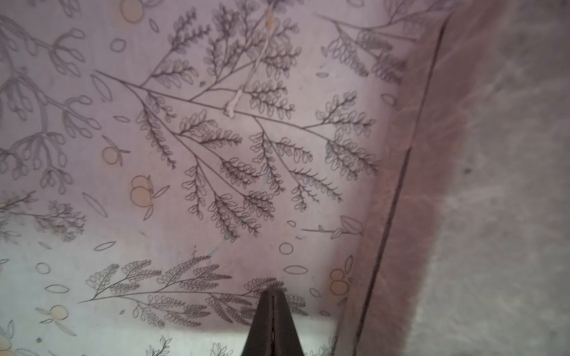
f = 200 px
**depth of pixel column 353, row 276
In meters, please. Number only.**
0.093

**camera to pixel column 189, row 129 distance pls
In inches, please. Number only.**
3.3

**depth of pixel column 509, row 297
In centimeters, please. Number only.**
6.2

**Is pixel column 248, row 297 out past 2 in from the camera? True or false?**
True

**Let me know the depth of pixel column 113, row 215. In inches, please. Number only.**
3.6

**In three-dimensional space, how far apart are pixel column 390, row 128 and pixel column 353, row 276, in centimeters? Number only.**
6.4

